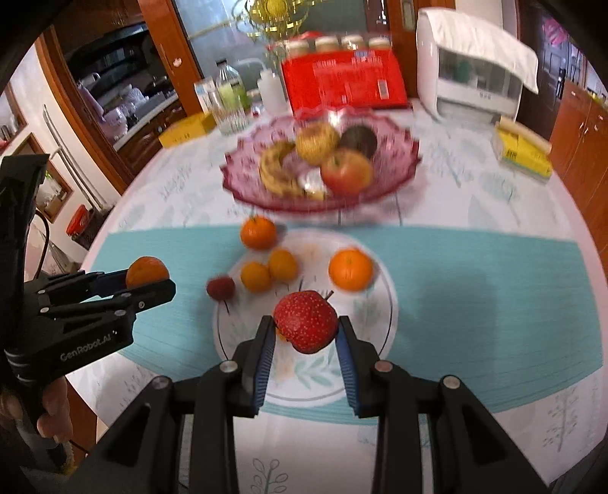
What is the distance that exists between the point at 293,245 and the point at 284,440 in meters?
0.224

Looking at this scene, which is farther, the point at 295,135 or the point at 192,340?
the point at 295,135

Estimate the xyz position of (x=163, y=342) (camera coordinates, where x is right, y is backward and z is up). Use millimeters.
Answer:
(-182, -246, -104)

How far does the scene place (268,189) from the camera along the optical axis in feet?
1.005

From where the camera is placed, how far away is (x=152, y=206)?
1.365 feet

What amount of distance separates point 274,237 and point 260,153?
0.556 feet

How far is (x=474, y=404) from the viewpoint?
0.051 m

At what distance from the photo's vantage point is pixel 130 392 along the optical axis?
0.693 feet

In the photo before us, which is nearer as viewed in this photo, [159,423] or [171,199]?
[159,423]

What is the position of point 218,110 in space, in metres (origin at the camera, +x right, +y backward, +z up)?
(-0.211, -0.450, 0.368)

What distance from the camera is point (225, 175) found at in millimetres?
284

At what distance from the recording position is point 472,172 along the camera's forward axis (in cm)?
30.8

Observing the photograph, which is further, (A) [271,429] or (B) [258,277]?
(B) [258,277]

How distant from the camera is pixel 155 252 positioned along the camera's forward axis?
0.334m

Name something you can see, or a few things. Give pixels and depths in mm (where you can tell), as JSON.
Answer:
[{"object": "red strawberry", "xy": [306, 321], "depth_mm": 105}, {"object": "pink glass fruit bowl", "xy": [399, 182]}]

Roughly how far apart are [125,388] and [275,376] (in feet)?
0.758

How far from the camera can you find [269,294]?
25.8 centimetres

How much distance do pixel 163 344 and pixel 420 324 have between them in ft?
1.001
